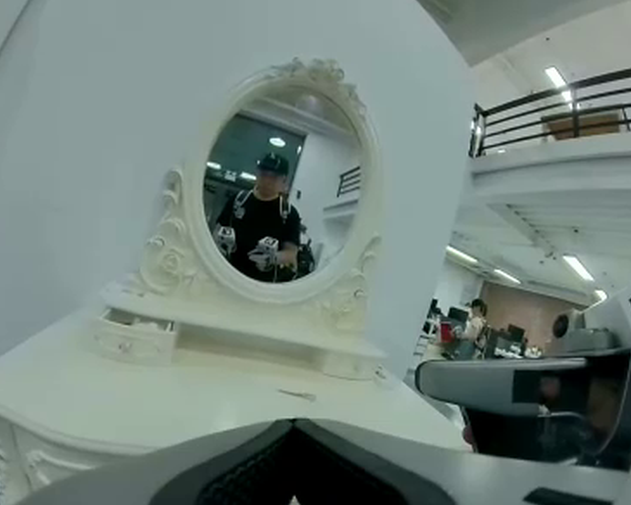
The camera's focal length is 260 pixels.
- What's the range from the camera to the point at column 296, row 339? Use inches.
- The point at column 296, row 339 sits about 24.3 in away.
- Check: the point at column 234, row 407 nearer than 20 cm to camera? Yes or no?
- No
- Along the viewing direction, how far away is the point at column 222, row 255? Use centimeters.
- I'd estimate 64.8 cm.
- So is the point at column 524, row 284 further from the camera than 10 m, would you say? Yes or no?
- No
